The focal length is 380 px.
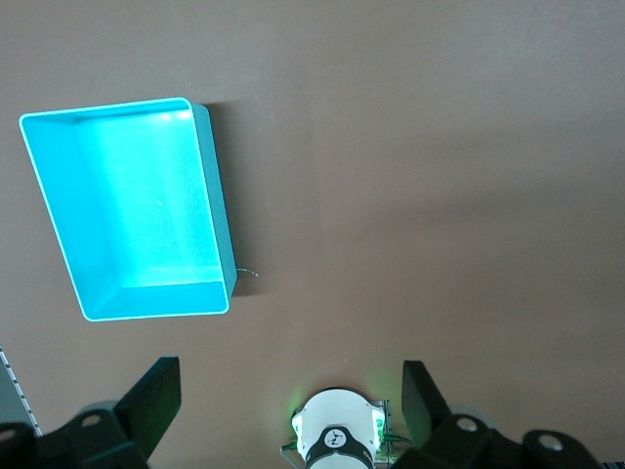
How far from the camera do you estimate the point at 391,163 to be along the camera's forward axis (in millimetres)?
612

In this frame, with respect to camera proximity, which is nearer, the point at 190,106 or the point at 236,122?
the point at 190,106

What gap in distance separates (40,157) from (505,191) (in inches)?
28.18

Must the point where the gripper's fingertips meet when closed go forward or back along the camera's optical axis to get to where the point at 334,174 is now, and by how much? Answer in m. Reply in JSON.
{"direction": "forward", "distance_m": 0.457}

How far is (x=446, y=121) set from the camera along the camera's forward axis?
1.931 feet

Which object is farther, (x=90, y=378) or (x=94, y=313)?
(x=90, y=378)

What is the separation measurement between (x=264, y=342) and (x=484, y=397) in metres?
0.456

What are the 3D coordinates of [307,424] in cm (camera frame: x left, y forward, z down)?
(1.6, 71.7, 35.4)

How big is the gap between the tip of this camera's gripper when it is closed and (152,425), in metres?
0.058

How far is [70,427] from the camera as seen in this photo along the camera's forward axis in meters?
0.103

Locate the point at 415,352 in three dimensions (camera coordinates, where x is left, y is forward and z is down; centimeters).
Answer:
(-19.2, 72.6, 21.8)

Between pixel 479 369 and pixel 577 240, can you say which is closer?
pixel 577 240

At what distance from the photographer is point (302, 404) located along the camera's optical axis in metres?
0.775

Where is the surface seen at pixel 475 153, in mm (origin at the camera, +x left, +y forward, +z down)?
(-255, 603, -136)

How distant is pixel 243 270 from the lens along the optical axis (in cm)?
68.2

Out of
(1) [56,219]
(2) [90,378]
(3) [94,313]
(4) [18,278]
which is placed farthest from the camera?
(2) [90,378]

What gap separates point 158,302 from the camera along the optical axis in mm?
635

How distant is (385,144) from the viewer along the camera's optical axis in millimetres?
603

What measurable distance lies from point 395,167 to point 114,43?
1.546ft

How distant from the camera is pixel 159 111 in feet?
1.947

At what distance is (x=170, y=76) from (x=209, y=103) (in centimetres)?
7.0

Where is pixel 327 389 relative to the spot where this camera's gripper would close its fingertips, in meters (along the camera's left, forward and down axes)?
(-0.035, 0.597, 0.241)

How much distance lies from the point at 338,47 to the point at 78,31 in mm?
391

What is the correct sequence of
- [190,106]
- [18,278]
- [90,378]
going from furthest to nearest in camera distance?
[90,378]
[18,278]
[190,106]

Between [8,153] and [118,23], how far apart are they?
0.292 m

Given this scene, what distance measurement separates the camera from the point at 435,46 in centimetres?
55.5

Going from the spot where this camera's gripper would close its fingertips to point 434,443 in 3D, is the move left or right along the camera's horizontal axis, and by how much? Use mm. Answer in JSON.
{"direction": "right", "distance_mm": 41}
